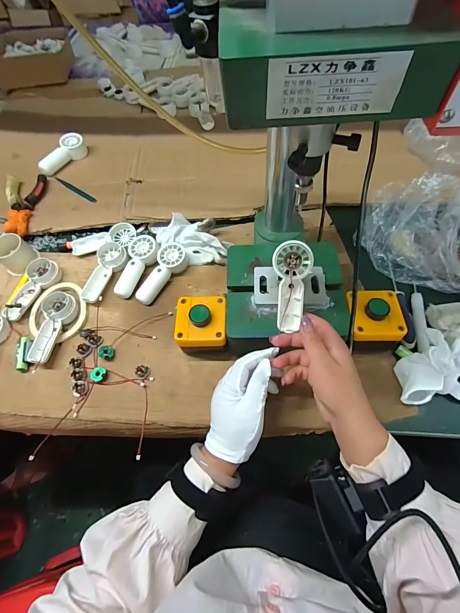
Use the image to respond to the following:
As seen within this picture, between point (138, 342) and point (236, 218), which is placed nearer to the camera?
point (138, 342)

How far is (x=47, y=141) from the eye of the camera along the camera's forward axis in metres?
0.758

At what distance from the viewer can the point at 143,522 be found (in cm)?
35.9

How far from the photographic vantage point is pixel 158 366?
46.8 cm

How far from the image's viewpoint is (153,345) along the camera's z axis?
485 millimetres

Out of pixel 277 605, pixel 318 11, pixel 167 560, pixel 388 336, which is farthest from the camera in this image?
pixel 388 336

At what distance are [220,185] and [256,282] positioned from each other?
10.91 inches

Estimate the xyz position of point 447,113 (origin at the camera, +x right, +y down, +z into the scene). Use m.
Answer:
(0.126, -0.112, 0.180)

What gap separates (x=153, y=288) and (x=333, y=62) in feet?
1.346

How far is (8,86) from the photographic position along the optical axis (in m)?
0.839

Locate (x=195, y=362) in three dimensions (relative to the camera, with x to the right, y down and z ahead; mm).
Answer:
(-49, 80, 466)

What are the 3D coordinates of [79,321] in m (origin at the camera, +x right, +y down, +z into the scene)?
(-0.234, 0.023, 0.508)

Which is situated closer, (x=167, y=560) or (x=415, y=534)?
(x=415, y=534)

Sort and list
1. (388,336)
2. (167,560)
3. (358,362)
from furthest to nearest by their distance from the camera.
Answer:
(358,362), (388,336), (167,560)

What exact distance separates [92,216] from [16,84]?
1.882 feet

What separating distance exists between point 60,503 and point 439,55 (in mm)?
1284

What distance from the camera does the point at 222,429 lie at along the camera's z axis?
374mm

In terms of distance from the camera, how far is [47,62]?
0.817 m

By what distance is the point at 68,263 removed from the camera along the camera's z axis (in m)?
0.563

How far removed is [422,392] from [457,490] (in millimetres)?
908

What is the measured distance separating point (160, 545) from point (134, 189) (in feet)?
1.888

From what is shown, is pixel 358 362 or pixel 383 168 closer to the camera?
pixel 358 362

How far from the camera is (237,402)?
1.197 ft
